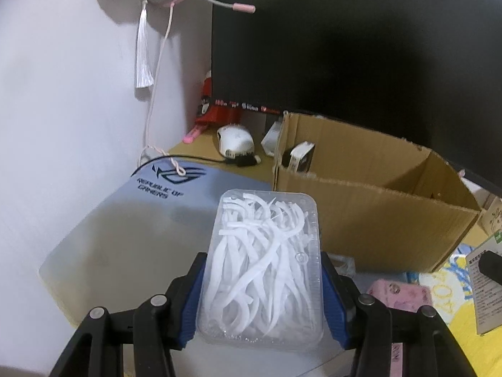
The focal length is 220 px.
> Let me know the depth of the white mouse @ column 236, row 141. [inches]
I'd estimate 14.7 inches.
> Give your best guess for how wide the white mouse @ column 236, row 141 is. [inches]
2.3 inches
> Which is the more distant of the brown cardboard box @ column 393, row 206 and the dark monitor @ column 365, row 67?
The dark monitor lies farther out.
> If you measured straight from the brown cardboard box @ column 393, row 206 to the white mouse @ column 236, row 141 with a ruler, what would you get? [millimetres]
About 287 millimetres apart.
